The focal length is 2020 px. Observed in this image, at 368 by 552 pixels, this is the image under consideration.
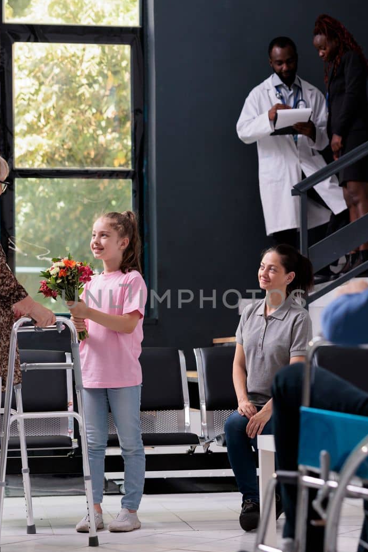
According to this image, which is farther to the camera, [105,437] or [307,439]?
[105,437]

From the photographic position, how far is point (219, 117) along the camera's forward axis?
1413cm

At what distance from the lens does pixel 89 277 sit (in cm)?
802

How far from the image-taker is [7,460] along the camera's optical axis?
29.0 feet

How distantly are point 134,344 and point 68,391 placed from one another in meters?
1.62

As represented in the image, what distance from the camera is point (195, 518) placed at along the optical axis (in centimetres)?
912

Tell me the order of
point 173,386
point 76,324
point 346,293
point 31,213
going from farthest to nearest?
point 31,213 > point 173,386 > point 76,324 > point 346,293

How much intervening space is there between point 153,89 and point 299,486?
32.3 feet

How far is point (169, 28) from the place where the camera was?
46.1 ft

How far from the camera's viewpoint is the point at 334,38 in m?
13.4

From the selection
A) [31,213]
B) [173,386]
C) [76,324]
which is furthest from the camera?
[31,213]

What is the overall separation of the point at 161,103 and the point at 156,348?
3.92 metres

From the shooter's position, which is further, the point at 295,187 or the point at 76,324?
the point at 295,187

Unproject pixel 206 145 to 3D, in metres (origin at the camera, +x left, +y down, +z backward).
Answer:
(-0.16, -0.91, -14.09)

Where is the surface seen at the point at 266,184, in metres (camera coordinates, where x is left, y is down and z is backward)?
(-0.56, -0.62, -13.63)

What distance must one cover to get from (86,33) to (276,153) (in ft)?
5.72

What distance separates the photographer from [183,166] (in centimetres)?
1402

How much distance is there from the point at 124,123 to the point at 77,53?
0.60 metres

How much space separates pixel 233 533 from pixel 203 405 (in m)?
1.64

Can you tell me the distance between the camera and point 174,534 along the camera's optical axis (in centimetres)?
816

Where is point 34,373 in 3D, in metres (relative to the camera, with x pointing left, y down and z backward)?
(0.73, 0.48, -9.91)

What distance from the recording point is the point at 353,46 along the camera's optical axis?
13.6 metres

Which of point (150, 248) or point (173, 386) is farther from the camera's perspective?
point (150, 248)
